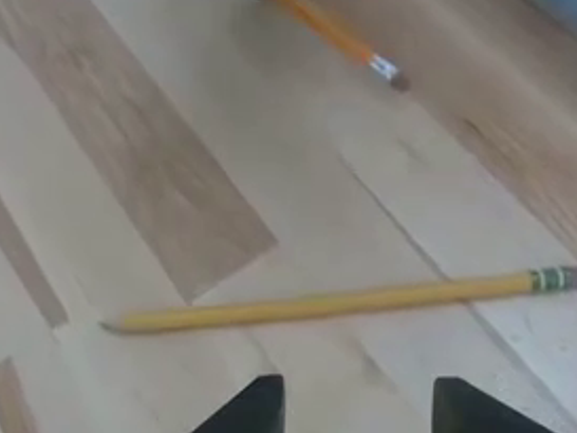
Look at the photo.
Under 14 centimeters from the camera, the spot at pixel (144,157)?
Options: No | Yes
No
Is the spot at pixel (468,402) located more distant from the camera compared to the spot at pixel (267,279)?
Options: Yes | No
No
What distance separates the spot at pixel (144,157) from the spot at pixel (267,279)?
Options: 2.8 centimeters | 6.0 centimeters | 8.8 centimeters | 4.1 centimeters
8.8 centimeters
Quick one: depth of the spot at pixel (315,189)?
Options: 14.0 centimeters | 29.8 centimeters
29.8 centimeters
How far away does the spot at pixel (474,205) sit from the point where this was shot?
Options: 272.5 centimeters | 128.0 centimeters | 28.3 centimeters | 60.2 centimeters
28.3 centimeters
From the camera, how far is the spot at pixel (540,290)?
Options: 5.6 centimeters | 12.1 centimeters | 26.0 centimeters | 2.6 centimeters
26.0 centimeters
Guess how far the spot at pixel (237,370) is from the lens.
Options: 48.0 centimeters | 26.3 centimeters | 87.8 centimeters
26.3 centimeters
